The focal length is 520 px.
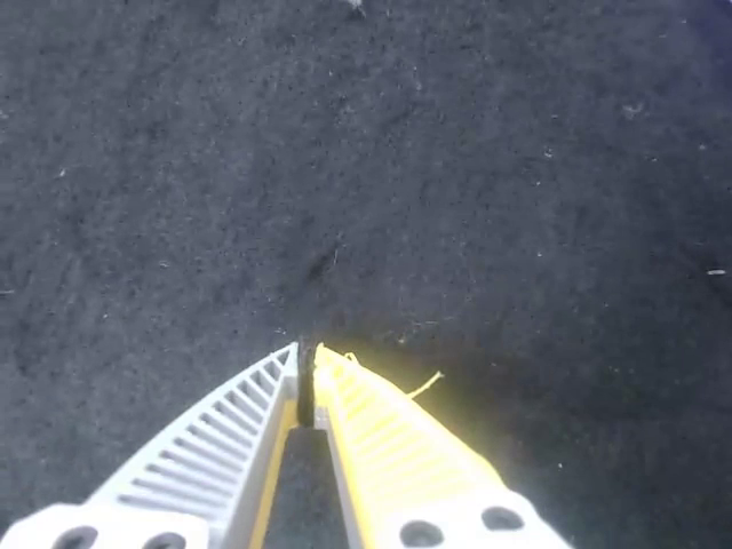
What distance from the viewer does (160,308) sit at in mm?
137

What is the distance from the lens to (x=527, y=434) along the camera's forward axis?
128 millimetres

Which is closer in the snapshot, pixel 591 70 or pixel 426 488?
pixel 426 488

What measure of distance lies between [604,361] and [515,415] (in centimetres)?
2.6

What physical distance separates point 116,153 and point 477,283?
10.4 centimetres

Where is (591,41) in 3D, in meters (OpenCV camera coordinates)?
(0.063, -0.059, 0.137)

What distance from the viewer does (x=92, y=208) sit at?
5.61 inches

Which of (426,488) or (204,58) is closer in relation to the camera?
(426,488)

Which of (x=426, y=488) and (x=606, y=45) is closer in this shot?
(x=426, y=488)

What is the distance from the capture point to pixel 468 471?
8.4 cm

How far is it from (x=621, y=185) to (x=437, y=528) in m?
0.100

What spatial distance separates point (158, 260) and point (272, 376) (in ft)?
0.164

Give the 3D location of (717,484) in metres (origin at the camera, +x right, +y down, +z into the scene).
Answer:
(0.088, 0.052, 0.125)

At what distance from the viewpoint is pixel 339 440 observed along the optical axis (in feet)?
0.322

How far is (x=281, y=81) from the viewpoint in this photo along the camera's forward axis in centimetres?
14.3

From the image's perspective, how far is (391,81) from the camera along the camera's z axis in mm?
140

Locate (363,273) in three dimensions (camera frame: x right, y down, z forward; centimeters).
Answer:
(0.3, 0.2, 13.5)

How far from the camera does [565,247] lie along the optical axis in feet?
0.434

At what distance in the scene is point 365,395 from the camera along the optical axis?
0.105m

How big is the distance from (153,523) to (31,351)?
0.089 meters

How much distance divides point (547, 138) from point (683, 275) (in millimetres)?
48
